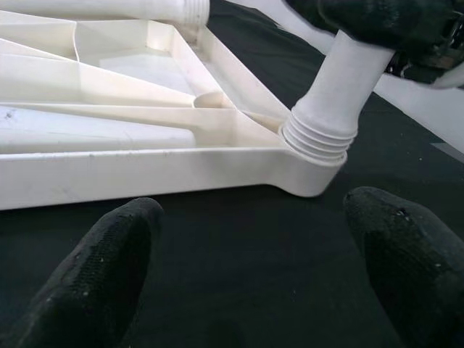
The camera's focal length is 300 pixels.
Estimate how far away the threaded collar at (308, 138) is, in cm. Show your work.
Physical size ≈ 5.0 cm
Opposite edges: (281, 128), (345, 152)
Size in the image = √((345 − 281)² + (152 − 128)²) = 68 px
Depth = focal length × physical size ÷ size in the image = 300 × 5.0 ÷ 68 = 22.1 cm
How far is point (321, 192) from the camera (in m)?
0.241
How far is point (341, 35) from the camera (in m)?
0.175
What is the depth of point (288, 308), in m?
0.163
